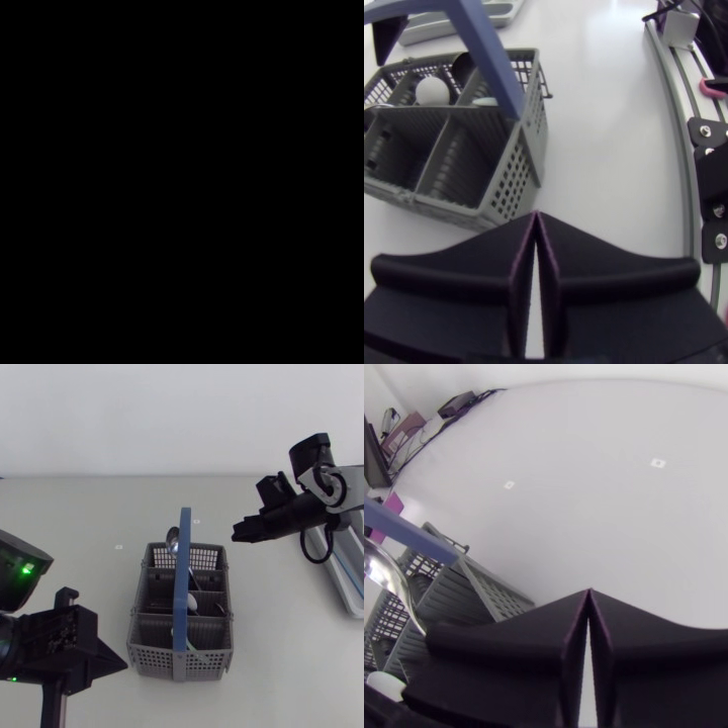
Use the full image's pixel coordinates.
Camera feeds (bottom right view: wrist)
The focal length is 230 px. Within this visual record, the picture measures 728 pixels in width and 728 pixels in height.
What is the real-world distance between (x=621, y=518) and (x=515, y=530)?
0.143 metres

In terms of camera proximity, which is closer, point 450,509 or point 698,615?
point 698,615

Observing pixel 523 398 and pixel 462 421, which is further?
pixel 462 421

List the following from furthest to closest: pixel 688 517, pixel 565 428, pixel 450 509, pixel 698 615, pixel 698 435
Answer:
pixel 450 509
pixel 565 428
pixel 698 435
pixel 688 517
pixel 698 615

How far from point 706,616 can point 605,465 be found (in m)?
0.233

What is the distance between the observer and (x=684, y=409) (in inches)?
11.32

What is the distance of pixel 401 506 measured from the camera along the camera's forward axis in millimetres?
588

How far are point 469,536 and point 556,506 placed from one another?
151mm

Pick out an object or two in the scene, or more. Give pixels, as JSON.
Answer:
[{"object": "spoon", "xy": [379, 569]}]

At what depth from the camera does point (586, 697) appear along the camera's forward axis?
177 mm

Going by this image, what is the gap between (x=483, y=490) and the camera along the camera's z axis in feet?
1.320

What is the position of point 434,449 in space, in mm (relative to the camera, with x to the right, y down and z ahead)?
(-421, -334, 713)

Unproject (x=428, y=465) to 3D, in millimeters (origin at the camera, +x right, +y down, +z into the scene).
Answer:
(-387, -245, 641)

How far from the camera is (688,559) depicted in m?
0.192

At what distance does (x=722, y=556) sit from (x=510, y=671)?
22.2 cm

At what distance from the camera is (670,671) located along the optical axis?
36mm

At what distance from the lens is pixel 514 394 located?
2.106ft

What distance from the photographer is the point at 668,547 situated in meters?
0.207
